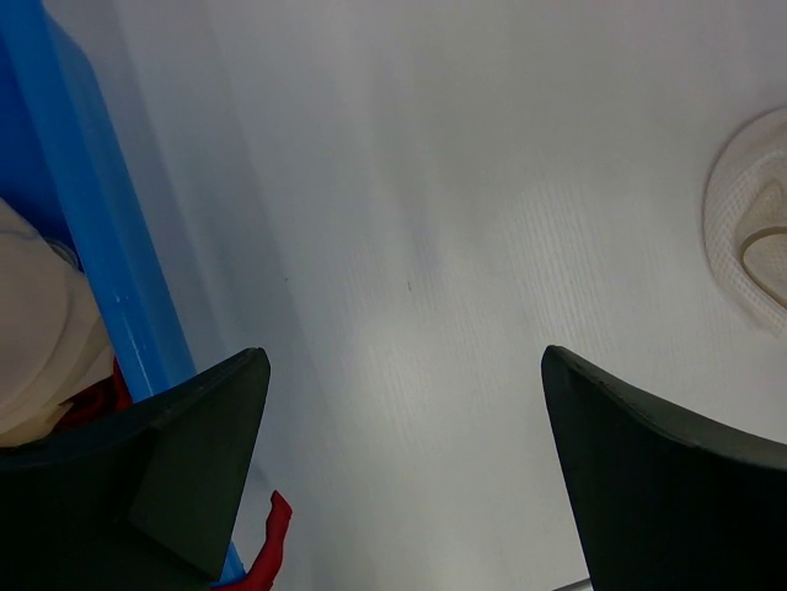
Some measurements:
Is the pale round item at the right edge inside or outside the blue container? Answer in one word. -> Outside
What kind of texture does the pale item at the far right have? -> It has a fine, mesh-like texture.
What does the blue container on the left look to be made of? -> It seems to be made of smooth, shiny plastic.
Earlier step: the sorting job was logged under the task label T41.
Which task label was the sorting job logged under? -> The sorting job was logged under T41.
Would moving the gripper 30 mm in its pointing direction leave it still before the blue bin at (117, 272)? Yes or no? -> yes
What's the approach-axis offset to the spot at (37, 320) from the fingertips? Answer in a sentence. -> Counting only the direction the gripper points, the spot at (37, 320) is ahead of the jaw tips by 81 mm.
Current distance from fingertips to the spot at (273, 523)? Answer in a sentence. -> The separation between the fingertips and the spot at (273, 523) measures 191 mm.
